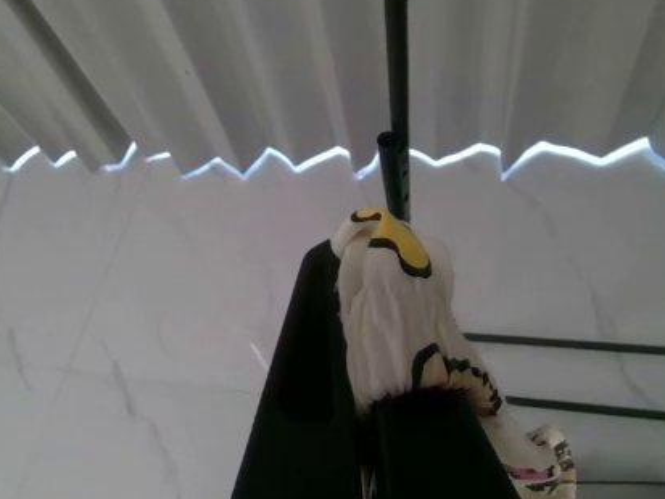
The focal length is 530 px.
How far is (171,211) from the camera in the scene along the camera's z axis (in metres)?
1.565

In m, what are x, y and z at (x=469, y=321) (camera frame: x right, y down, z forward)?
(0.323, 0.172, 1.258)

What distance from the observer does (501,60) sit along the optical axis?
121.5 centimetres

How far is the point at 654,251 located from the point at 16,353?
1673 millimetres

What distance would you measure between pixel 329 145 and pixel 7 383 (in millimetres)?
1113

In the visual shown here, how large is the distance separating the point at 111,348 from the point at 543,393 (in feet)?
3.516

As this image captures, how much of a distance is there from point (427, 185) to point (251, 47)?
1.941 ft

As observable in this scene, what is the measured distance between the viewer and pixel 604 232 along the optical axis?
132.2 centimetres

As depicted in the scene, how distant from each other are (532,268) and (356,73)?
64.2 cm

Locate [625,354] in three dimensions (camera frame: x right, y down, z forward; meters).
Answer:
(0.636, 0.231, 1.165)

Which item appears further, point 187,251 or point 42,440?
point 187,251

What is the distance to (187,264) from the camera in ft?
4.793

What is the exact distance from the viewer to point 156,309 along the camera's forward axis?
1397mm

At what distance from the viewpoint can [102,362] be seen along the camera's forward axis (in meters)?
1.338

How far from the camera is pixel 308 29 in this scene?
120.7 cm

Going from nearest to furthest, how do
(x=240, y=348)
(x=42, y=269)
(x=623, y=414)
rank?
(x=623, y=414), (x=240, y=348), (x=42, y=269)

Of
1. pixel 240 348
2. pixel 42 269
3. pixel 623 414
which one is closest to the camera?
pixel 623 414

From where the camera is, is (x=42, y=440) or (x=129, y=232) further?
(x=129, y=232)

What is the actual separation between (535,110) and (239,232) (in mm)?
838

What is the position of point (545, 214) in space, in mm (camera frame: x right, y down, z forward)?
(541, -87, 1375)

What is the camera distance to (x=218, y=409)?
4.031 ft

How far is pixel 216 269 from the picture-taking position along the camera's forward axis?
143.7cm
